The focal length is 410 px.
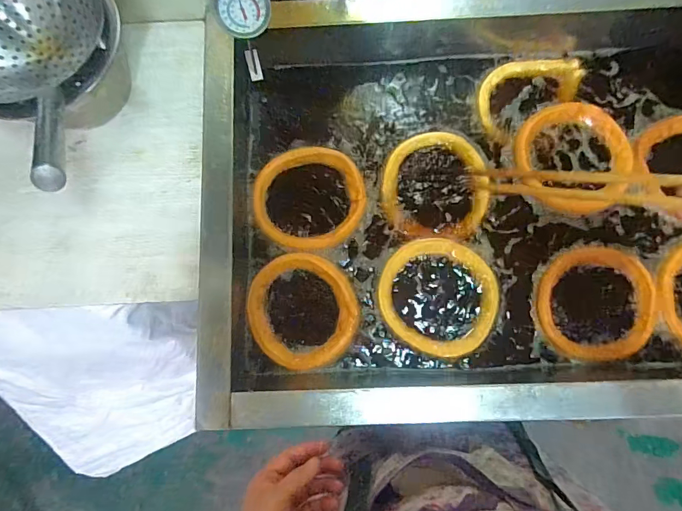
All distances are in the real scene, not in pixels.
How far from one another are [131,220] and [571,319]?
63.1 cm

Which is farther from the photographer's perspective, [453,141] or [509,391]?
[453,141]

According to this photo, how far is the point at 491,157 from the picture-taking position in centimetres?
61.9

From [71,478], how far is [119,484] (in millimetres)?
142

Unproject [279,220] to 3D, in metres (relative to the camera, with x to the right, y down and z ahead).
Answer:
(-0.092, -0.052, 0.619)

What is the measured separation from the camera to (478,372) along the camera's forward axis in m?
0.567

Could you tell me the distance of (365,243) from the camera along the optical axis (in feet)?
1.967

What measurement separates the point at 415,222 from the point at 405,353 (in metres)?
0.189

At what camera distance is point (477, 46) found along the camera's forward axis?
2.130ft

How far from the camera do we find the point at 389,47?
64.1 centimetres

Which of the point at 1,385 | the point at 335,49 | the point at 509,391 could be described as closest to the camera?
the point at 509,391

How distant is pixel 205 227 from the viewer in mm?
537

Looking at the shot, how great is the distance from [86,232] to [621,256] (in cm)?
75.3

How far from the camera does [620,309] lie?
0.568 metres

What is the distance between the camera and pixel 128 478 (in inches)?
50.42

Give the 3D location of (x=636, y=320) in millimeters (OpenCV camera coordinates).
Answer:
(405, 89, 562)

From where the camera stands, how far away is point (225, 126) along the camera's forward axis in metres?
0.573

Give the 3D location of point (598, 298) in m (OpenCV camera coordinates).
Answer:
(0.360, 0.060, 0.574)

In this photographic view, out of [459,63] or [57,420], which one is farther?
[57,420]

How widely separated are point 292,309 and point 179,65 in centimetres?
42.0

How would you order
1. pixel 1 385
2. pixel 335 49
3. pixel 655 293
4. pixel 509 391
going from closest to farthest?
pixel 509 391 → pixel 655 293 → pixel 335 49 → pixel 1 385

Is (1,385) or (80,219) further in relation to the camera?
(1,385)

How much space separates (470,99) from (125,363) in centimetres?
71.2
